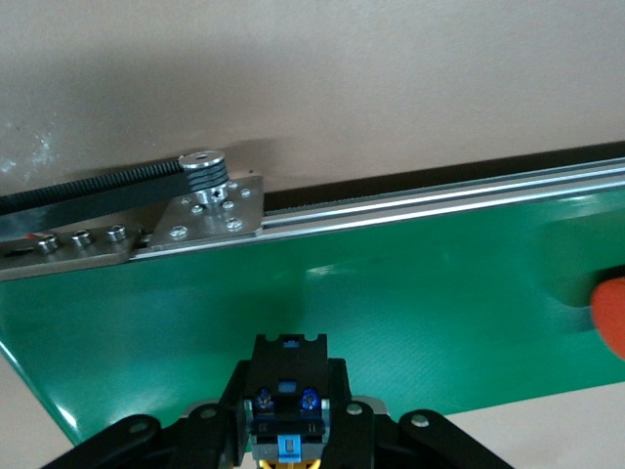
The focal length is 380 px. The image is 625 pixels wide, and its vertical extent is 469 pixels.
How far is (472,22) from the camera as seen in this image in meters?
0.192

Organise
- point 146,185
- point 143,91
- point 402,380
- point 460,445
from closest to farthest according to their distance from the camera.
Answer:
point 460,445, point 146,185, point 143,91, point 402,380

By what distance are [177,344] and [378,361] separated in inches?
4.13

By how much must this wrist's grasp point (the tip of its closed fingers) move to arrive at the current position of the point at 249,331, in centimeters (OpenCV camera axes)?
(-2.2, -1.7, 2.0)

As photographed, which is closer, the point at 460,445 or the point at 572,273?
the point at 460,445

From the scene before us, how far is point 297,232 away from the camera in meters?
0.162

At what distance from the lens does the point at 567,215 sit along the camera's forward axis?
0.573 feet

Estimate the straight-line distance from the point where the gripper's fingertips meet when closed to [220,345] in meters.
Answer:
0.044

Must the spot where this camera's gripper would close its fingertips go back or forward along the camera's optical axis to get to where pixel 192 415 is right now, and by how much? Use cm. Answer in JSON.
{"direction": "back", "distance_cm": 4.8}

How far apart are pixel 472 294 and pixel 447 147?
8.9 cm

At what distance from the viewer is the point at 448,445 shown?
0.098m

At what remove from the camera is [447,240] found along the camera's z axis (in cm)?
17.3

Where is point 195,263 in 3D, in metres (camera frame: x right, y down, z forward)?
(-0.051, 0.011, 0.162)

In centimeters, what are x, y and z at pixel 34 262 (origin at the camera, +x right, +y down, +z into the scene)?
(-11.7, 1.0, 15.6)

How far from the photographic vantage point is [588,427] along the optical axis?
0.409m

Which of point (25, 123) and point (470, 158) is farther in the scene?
point (470, 158)

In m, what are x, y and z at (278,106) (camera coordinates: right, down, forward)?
(-0.019, -0.070, 0.200)

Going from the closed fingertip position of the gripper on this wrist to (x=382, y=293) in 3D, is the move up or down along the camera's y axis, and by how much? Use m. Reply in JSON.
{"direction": "up", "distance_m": 0.036}

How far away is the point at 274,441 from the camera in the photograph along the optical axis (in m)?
0.124

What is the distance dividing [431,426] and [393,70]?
0.169 meters

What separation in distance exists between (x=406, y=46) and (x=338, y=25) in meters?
0.037

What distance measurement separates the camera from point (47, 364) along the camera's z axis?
181 mm

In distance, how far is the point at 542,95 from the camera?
21.6cm

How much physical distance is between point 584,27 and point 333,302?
7.77 inches

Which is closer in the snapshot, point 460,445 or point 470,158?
point 460,445

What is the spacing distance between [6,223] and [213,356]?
0.105 m

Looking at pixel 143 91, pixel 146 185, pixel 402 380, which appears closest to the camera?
pixel 146 185
